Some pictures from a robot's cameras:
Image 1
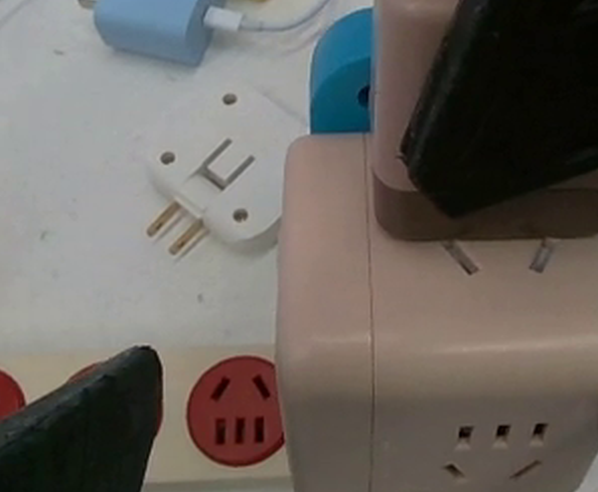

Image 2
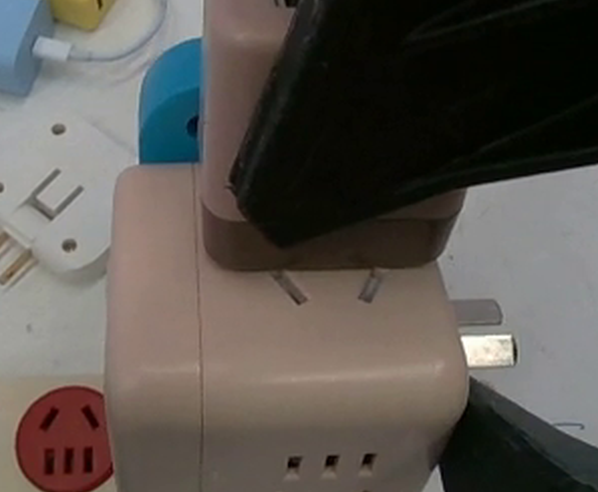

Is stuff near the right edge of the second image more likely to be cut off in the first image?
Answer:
yes
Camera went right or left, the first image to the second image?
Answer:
right
